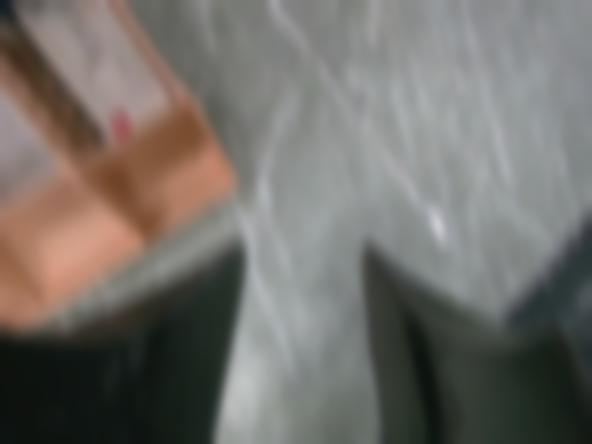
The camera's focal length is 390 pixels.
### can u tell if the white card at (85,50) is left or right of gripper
The white card at (85,50)? left.

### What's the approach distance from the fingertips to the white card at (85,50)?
0.173 metres.

